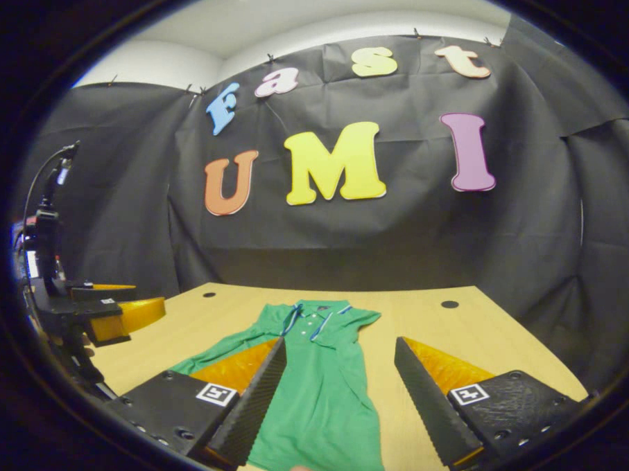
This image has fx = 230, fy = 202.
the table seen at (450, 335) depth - 362 millimeters
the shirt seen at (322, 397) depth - 259 millimeters
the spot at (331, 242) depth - 725 millimeters
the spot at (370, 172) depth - 675 millimeters
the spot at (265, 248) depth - 808 millimeters
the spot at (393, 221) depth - 643 millimeters
